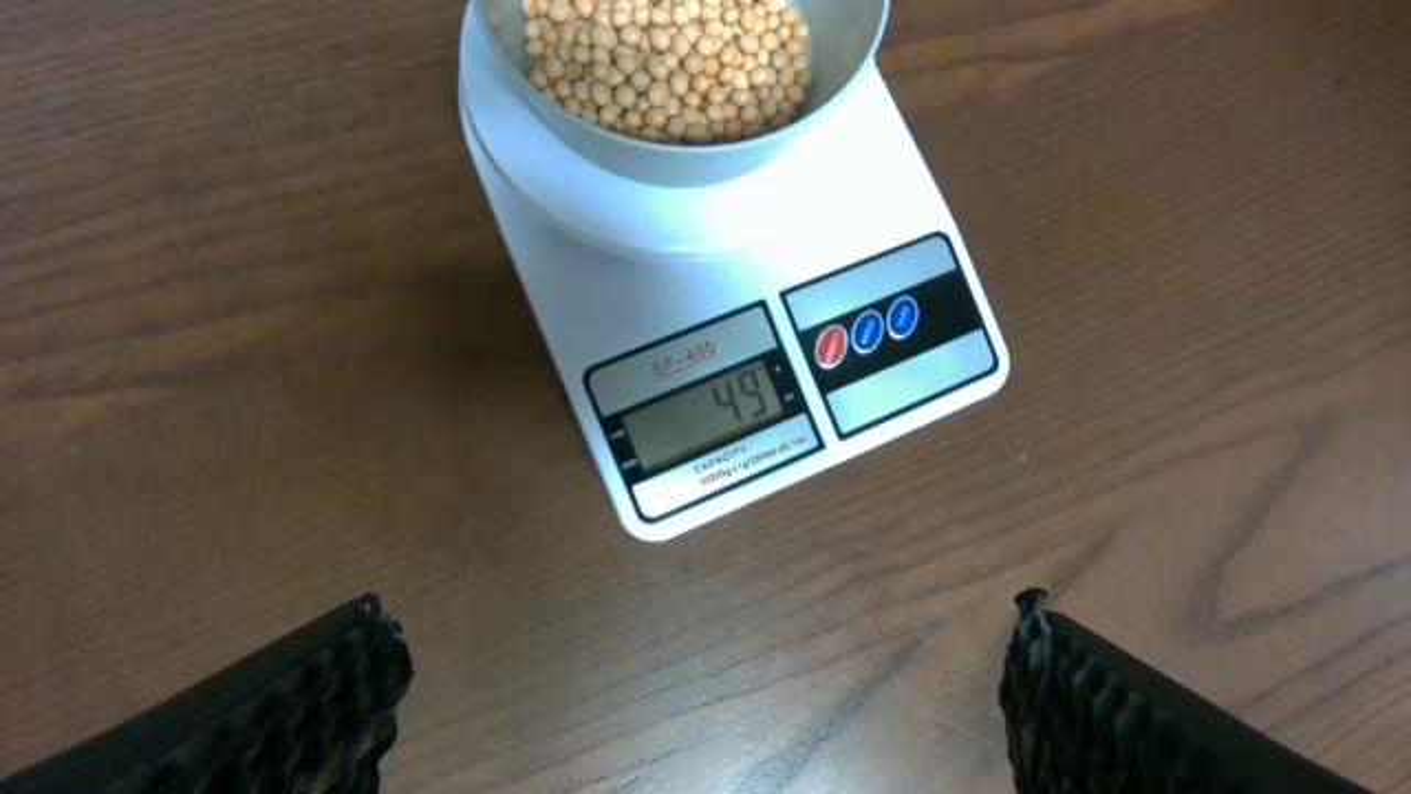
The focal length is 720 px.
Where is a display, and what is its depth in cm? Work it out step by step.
Pixel: (722, 406)
Endpoints: (634, 445), (773, 387)
Apparent size = √((773 − 634)² + (445 − 387)²) = 151 px
Physical size ≈ 5.1 cm
Distance from the camera = focal length × physical size / apparent size = 720 × 5.1 / 151 = 24.3 cm
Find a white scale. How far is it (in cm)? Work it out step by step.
Pixel: (761, 307)
Endpoints: (527, 293), (909, 134)
Apparent size = √((909 − 527)² + (293 − 134)²) = 414 px
Physical size ≈ 15.1 cm
Distance from the camera = focal length × physical size / apparent size = 720 × 15.1 / 414 = 26.3 cm
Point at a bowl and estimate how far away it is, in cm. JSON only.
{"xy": [620, 155], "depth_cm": 19.7}
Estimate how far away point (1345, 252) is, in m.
0.306
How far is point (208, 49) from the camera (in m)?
0.262
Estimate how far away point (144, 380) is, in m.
0.238
